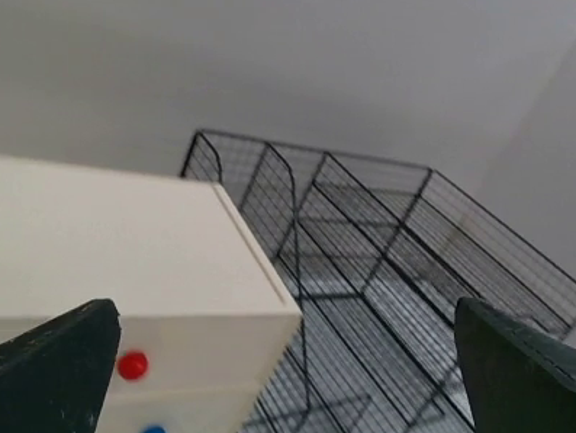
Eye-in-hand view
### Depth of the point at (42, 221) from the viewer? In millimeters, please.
373

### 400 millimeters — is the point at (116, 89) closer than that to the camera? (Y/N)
N

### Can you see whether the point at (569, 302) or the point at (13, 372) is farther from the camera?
point at (569, 302)

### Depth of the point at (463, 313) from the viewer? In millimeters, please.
141

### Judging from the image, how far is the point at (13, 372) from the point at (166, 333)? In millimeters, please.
261

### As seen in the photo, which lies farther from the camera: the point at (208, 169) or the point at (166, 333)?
point at (208, 169)

